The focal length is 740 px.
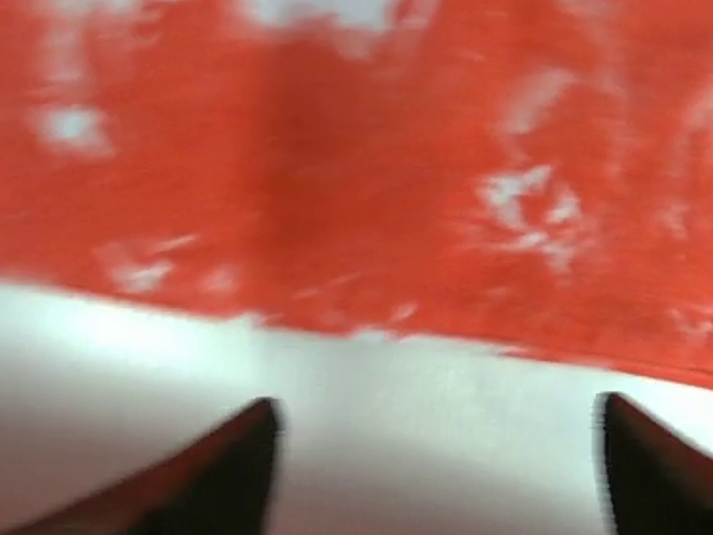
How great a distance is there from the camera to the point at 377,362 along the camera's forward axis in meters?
0.229

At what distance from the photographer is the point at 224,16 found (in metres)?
0.199

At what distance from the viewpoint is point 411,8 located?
0.660ft

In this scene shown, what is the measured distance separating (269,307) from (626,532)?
12.5 cm

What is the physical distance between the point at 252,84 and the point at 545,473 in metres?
0.155

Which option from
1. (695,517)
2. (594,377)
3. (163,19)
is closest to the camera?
(695,517)

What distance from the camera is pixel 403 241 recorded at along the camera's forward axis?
0.216 metres

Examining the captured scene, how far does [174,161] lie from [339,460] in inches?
4.09

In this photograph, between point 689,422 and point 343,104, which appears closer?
point 343,104

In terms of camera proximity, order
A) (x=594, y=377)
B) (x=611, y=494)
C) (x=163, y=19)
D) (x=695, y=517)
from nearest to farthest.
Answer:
(x=695, y=517) → (x=611, y=494) → (x=163, y=19) → (x=594, y=377)

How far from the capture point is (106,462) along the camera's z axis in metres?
0.230

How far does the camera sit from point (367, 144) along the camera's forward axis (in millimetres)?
208

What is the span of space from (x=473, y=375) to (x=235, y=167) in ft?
0.314

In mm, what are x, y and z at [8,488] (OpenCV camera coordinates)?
(-104, 67, 230)

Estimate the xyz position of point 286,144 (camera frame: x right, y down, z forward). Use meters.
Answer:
(-0.018, -0.033, 0.207)

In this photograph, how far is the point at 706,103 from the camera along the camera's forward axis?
214 millimetres

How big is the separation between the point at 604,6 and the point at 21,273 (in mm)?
176

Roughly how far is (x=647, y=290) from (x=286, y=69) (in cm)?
12.8

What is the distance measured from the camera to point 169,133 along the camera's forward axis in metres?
0.204

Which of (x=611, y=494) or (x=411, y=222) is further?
(x=411, y=222)

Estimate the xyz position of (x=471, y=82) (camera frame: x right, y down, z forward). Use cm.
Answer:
(3.2, -5.1, 20.7)

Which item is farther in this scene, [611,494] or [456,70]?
[456,70]

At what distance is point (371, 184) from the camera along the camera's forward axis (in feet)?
0.692
